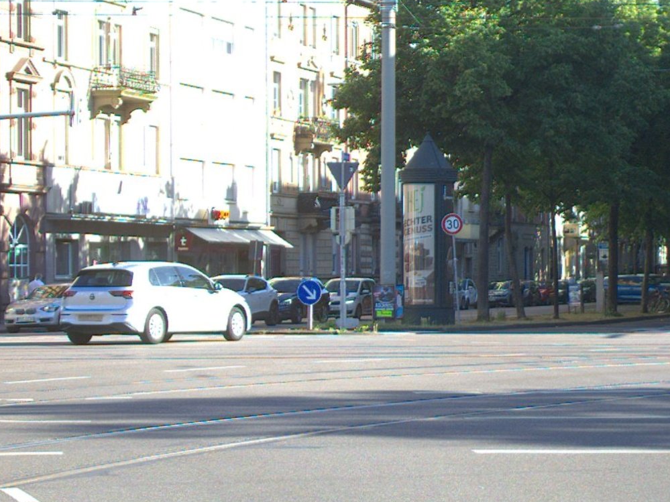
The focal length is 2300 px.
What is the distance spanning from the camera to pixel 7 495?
536 inches

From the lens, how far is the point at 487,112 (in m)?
67.5

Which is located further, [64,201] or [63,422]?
[64,201]

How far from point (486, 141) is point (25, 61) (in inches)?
599

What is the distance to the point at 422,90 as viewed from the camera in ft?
226

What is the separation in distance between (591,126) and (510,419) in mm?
48742

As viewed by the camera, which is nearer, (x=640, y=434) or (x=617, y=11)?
(x=640, y=434)

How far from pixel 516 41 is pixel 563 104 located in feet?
7.77

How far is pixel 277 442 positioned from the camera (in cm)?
1757

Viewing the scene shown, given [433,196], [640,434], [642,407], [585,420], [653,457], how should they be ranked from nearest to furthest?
[653,457] → [640,434] → [585,420] → [642,407] → [433,196]

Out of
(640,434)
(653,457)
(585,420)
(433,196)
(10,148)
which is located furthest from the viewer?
(10,148)

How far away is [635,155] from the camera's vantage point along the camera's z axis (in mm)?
74555

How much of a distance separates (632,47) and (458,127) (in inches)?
230

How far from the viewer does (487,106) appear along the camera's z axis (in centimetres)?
6755

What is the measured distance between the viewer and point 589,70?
68348mm

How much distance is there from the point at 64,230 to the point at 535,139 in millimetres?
17335

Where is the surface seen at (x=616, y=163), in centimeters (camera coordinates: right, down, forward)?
(925, -284, 7525)

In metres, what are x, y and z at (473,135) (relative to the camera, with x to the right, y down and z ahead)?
(4.24, -3.52, 70.15)

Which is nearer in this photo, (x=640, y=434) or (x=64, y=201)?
(x=640, y=434)

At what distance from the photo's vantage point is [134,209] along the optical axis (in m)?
79.9

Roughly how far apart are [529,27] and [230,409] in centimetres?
4953

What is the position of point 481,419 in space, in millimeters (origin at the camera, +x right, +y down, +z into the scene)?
(1265, 1445, 19821)

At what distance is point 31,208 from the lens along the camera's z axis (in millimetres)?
74120
